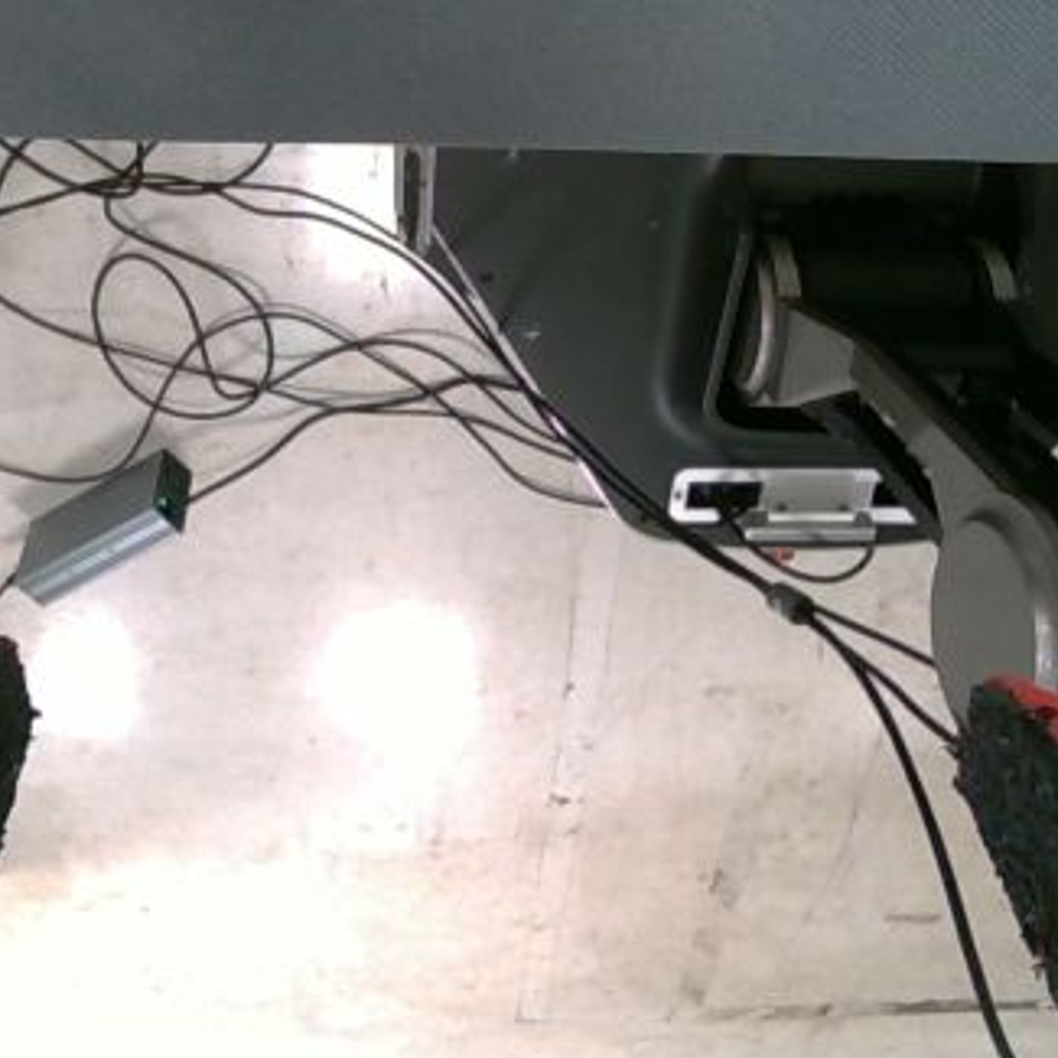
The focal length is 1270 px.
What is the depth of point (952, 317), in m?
0.836
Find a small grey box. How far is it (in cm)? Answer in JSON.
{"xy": [105, 535], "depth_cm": 138.0}
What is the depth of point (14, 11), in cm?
19.6
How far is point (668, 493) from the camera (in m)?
1.030
